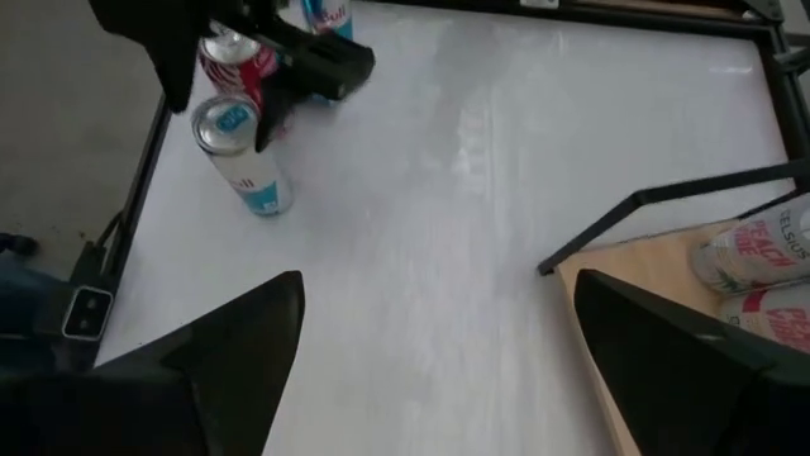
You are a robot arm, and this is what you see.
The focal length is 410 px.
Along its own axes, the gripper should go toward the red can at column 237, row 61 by 0.15m left and 0.07m up.
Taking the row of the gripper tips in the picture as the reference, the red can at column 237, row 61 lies above it.
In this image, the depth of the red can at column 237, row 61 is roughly 0.34m.
